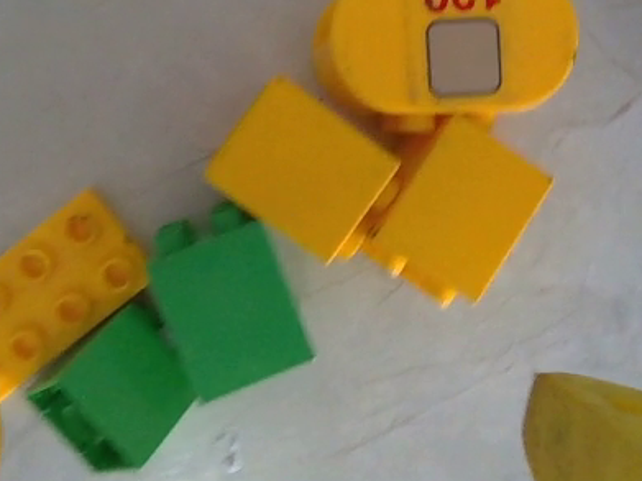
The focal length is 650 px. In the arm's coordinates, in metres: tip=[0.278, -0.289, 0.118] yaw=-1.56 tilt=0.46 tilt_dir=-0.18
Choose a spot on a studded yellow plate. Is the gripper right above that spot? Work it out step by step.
Studded yellow plate: at (35, 293)
Where the gripper would land: (232, 307)
Error right in the image ≈ -0.053 m
Error up in the image ≈ 0.001 m
Image right, in the arm's axes = (cos(yaw), sin(yaw)) = (cos(-1.56), sin(-1.56)) = (0.011, -1.000)
Image up, in the arm's axes = (-sin(yaw), cos(yaw)) = (1.000, 0.011)
Move = error right × image right + error up × image up = -0.053 × (0.011, -1.000) + 0.001 × (1.000, 0.011) = (0.000, 0.053) m
Goal = tip + move = (0.278, -0.289) + (0.000, 0.053) = (0.278, -0.236) m
Distance to move = √(0.000² + 0.053²) = 0.053 m
Lined up (within 0.02 m)? 0.053 ≥ 0.02, so no
